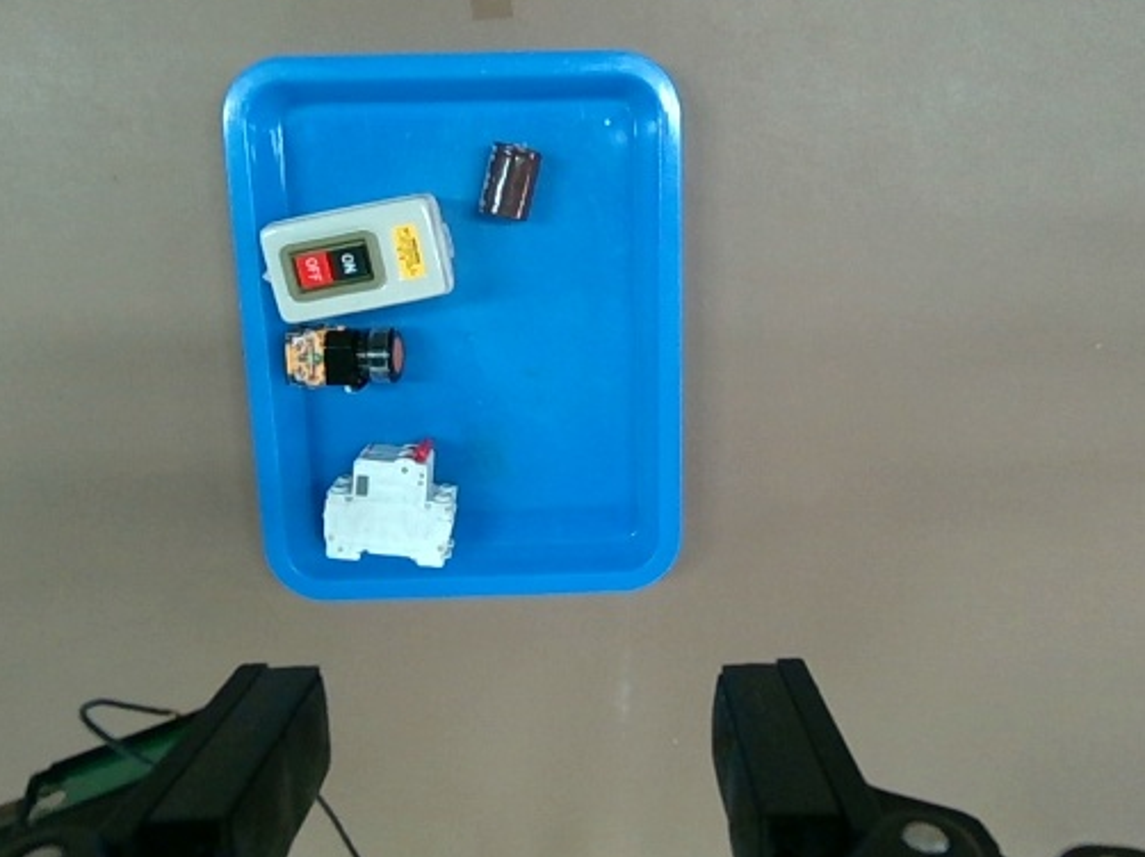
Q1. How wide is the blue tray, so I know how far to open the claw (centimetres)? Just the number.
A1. 26.1

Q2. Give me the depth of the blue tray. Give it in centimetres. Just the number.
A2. 56.9

